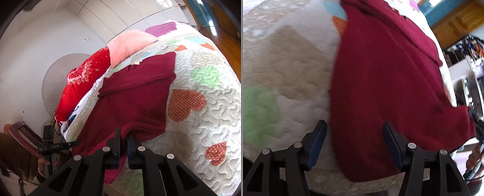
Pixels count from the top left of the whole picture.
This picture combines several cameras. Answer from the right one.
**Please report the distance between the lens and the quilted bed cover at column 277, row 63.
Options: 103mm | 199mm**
103mm

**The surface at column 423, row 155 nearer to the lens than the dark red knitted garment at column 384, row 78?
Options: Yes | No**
Yes

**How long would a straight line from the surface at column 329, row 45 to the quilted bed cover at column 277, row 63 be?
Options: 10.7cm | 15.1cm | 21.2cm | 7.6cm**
7.6cm

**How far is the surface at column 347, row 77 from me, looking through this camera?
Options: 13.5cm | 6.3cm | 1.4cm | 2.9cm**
13.5cm

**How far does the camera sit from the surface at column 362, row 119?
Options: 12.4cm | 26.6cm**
12.4cm

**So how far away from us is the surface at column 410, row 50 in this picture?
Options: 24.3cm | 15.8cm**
24.3cm

